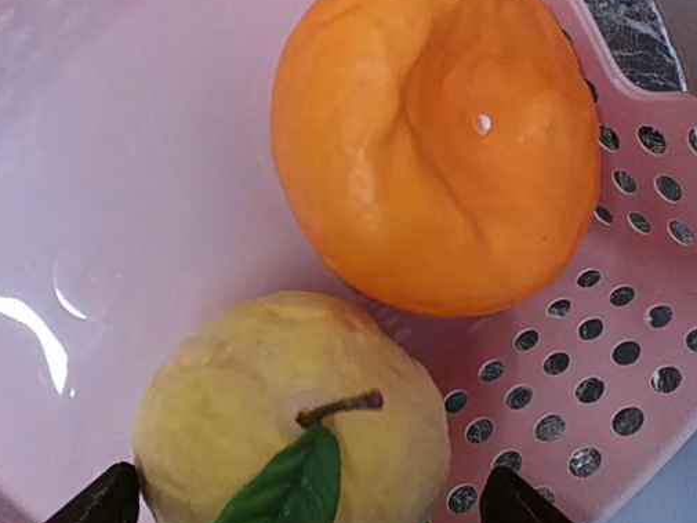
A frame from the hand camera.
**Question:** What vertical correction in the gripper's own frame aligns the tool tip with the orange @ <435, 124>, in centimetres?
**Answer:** up: 7.4 centimetres

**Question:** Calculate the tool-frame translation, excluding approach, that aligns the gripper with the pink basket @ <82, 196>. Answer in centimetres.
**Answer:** left: 6.3 centimetres, up: 5.1 centimetres

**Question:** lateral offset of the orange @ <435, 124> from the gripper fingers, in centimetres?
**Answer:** right: 2.2 centimetres

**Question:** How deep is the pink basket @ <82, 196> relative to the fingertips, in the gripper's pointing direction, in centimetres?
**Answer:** 5.2 centimetres

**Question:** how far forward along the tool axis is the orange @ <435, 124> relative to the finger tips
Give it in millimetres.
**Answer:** 20 millimetres

